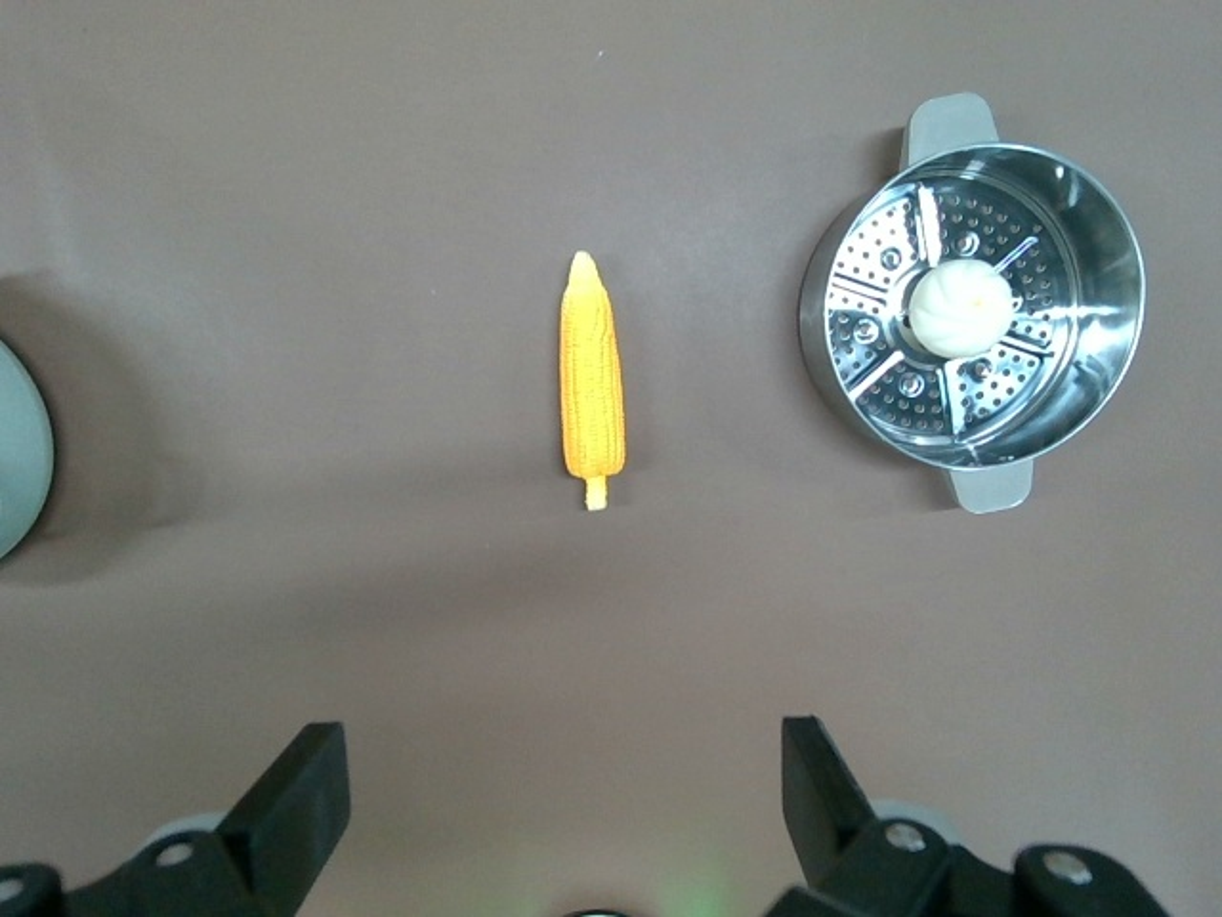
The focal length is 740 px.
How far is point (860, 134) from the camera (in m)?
0.588
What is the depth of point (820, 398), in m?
0.623
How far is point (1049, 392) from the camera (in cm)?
60.8
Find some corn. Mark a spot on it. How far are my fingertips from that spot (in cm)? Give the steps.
Where the fingertips would meet: pixel (567, 730), depth ≈ 16.4 cm
Corn: pixel (592, 390), depth ≈ 57.6 cm
Forward = object depth − fingertip depth = 57.6 − 16.4 = 41.2 cm
Right of the fingertips ≈ -0.7 cm
Down from the fingertips ≈ -11.5 cm
Distance = √(forward² + right² + down²) = √(41.2² + (-0.7)² + (-11.5)²) = 42.8 cm
